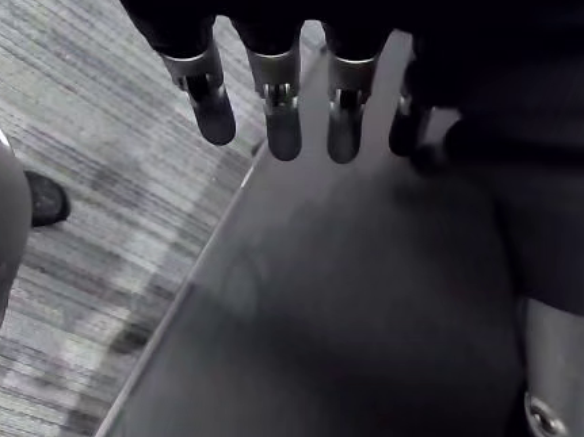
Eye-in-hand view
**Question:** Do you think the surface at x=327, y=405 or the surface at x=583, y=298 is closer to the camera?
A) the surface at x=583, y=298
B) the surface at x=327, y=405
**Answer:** A) the surface at x=583, y=298

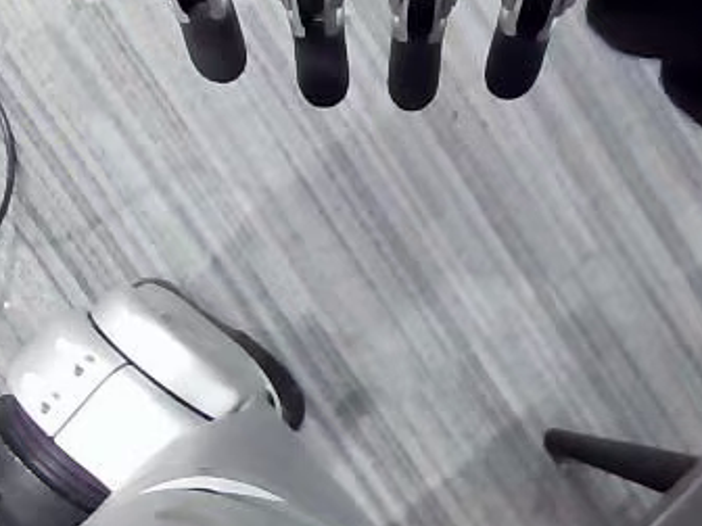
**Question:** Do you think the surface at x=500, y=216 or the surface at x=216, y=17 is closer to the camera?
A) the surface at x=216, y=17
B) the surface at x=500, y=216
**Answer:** A) the surface at x=216, y=17

